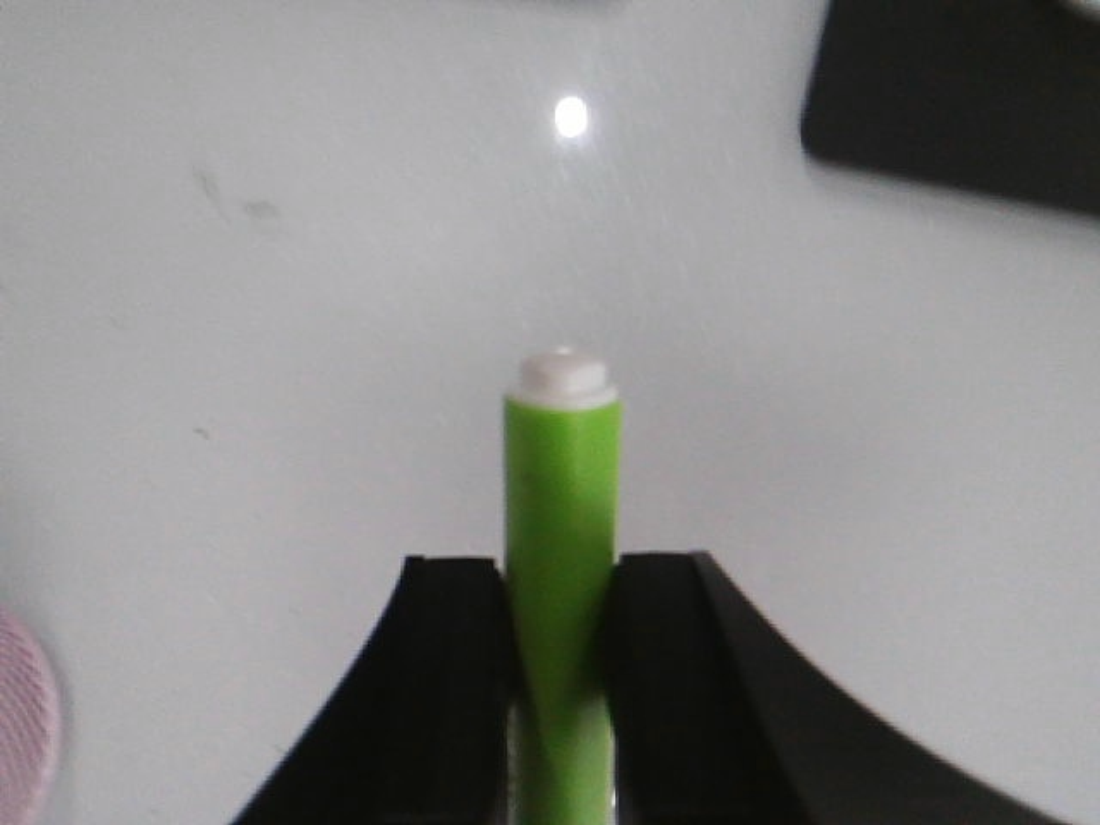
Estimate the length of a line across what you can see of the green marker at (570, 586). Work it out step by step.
Actual size ≈ 1.2 cm
Edges: (509, 586), (605, 586)
Size in the image = 605 - 509 = 96 px
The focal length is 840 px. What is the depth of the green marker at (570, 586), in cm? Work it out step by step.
Depth = focal length * actual size / size in the image = 840 * 1.2 / 96 = 10.5 cm
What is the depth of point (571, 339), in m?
0.232
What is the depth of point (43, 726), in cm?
24.0
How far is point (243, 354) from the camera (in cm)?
24.8
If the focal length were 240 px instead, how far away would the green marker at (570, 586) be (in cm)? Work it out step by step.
Depth = focal length * actual size / size in the image = 240 * 1.2 / 96 = 3.0 cm
